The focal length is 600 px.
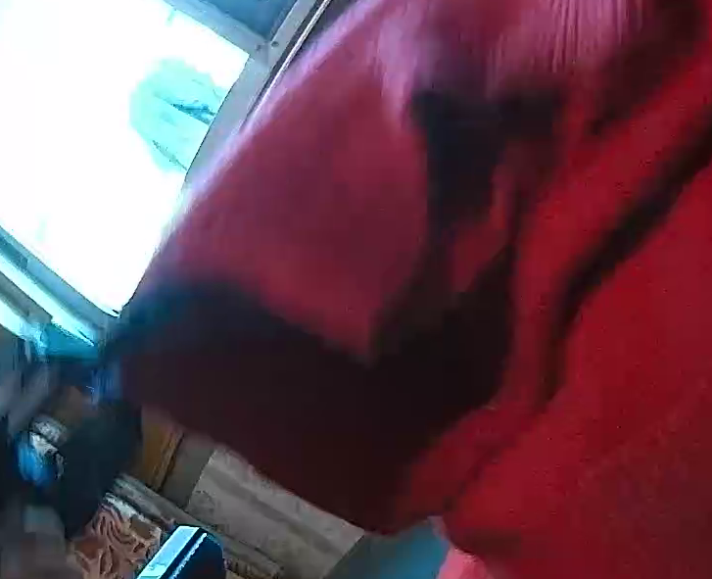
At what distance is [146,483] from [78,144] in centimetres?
64.1

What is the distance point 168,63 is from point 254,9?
0.25 m

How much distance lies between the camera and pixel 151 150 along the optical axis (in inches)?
40.85

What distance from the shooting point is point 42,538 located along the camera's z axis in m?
0.26

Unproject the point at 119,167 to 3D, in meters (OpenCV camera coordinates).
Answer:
(-0.444, -0.229, 1.058)

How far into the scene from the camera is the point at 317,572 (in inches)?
40.38

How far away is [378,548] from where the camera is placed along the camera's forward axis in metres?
0.63

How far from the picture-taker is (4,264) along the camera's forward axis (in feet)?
3.53

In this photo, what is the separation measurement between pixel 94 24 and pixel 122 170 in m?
0.29

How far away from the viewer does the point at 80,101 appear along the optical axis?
103.9 centimetres

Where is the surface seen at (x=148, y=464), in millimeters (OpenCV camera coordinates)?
(-389, 305, 1037)

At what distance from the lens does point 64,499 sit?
27.6 cm

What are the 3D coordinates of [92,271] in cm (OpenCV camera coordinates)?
(-51.7, -4.3, 111.1)

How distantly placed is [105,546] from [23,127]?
0.81 m

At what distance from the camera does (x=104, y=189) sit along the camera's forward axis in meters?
1.07

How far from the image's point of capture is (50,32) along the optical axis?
100.3 centimetres

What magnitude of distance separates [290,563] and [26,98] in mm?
1034
